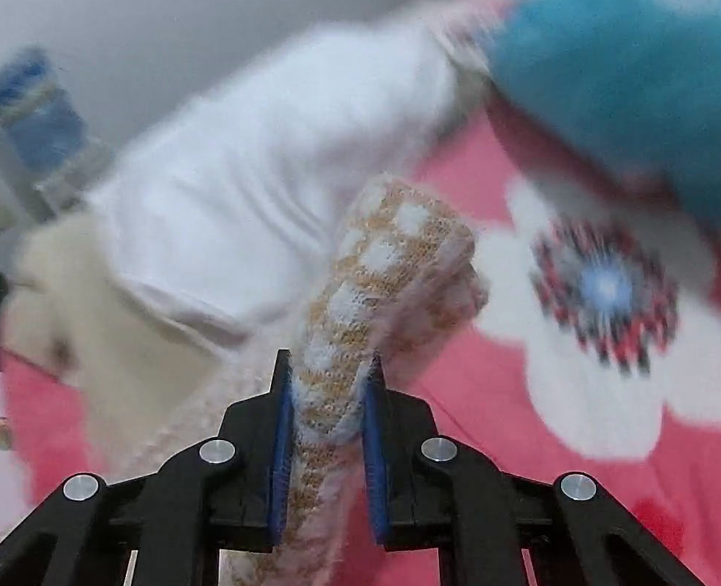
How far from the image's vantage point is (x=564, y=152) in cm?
40.0

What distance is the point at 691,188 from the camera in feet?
0.843

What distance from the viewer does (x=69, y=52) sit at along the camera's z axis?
44.25 inches

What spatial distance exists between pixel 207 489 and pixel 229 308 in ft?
0.669

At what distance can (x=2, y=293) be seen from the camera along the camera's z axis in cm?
112.1

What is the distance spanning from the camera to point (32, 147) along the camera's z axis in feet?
3.668

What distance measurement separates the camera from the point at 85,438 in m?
0.282

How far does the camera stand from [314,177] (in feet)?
1.138

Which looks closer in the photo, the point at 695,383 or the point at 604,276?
the point at 695,383

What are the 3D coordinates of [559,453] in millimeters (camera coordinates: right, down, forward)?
(108, 89, 222)

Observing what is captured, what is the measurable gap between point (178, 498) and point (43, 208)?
1763 mm

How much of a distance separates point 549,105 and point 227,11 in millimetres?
1600

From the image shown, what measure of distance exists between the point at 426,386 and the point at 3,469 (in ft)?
1.255

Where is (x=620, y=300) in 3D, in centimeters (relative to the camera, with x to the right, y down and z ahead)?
(18.0, 0.9, 28.0)

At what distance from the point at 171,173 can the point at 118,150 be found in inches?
52.72

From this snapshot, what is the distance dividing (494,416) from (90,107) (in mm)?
1572

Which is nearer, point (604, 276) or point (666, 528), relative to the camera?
point (666, 528)

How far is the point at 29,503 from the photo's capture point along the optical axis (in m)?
0.279

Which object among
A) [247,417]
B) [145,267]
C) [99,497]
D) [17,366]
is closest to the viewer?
[99,497]

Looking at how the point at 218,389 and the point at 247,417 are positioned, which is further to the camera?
the point at 218,389

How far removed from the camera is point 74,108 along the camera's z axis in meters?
1.216

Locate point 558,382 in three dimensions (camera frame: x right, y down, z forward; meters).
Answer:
(0.119, 0.056, 0.254)

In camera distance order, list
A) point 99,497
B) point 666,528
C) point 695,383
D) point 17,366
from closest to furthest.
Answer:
1. point 99,497
2. point 666,528
3. point 695,383
4. point 17,366
